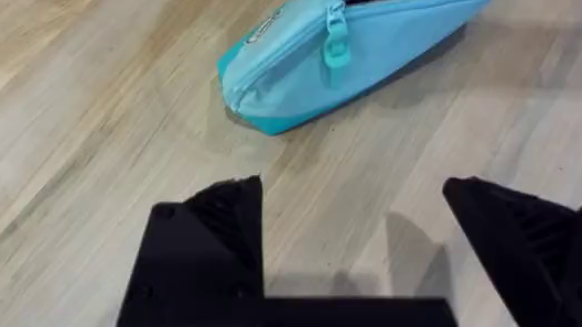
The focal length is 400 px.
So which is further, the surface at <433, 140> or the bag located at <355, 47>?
surface at <433, 140>
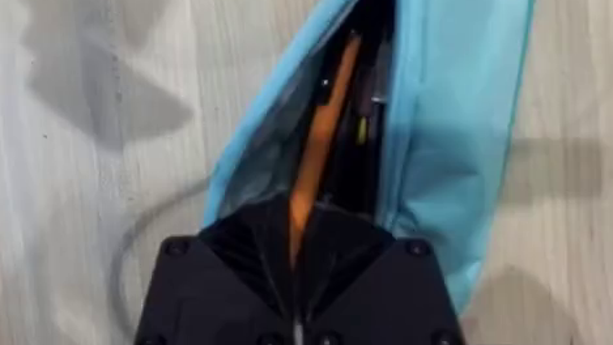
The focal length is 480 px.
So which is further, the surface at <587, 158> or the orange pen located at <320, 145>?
surface at <587, 158>
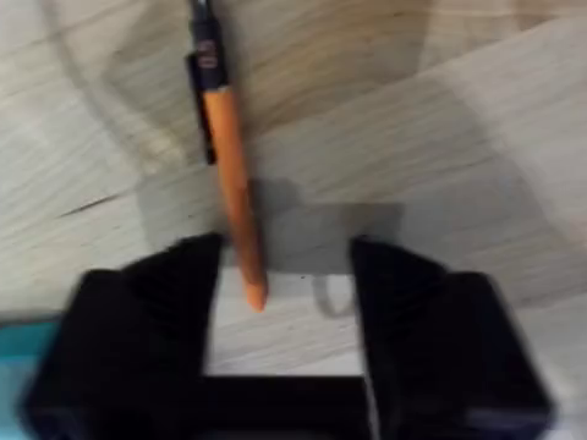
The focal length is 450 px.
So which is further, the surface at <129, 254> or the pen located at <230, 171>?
surface at <129, 254>
